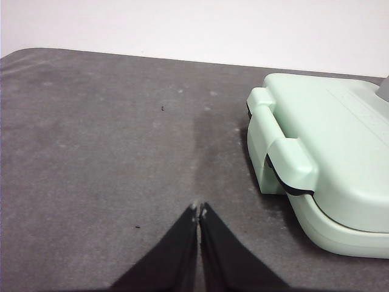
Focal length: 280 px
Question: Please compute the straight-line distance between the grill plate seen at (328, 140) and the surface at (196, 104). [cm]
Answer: 27.6 cm

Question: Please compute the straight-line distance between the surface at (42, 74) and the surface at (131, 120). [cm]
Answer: 24.7 cm

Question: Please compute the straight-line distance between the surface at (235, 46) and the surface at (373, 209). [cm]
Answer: 57.5 cm

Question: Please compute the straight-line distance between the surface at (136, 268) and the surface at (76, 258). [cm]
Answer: 18.0 cm

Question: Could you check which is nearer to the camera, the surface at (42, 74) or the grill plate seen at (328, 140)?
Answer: the grill plate seen at (328, 140)

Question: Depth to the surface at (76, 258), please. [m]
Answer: 0.224 m

